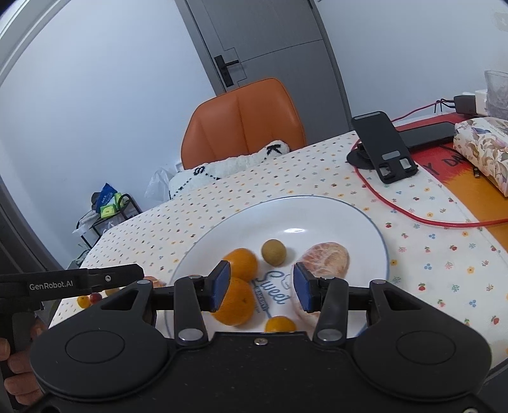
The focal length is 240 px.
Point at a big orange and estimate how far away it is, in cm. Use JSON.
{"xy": [242, 260], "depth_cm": 21.7}
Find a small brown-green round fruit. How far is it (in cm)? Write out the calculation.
Position in the image: (272, 250)
Endpoints: (264, 243), (283, 261)
Apparent size = sqrt((283 - 264)^2 + (261 - 243)^2) = 26 px
Real size ≈ 2.7 cm
Depth = focal length * real size / apparent size = 240 * 2.7 / 26 = 24.9 cm
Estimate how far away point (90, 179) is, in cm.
167.6
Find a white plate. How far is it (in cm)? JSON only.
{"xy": [305, 221], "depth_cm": 25.5}
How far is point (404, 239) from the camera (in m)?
0.208
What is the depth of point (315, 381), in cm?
4.1
